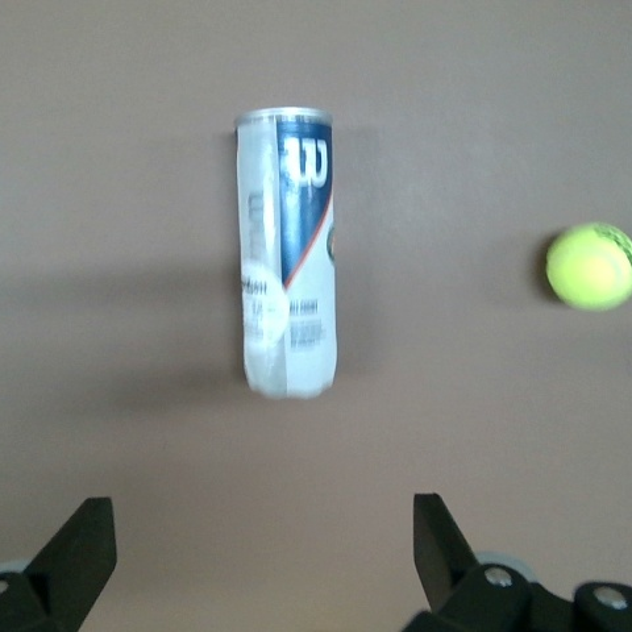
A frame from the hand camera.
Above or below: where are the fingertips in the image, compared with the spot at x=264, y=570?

Above.

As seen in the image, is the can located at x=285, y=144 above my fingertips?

Yes.

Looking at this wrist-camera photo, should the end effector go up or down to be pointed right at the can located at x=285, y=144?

Up.

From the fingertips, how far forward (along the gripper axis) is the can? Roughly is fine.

About 203 mm.

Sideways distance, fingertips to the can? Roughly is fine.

Right: 4 mm.

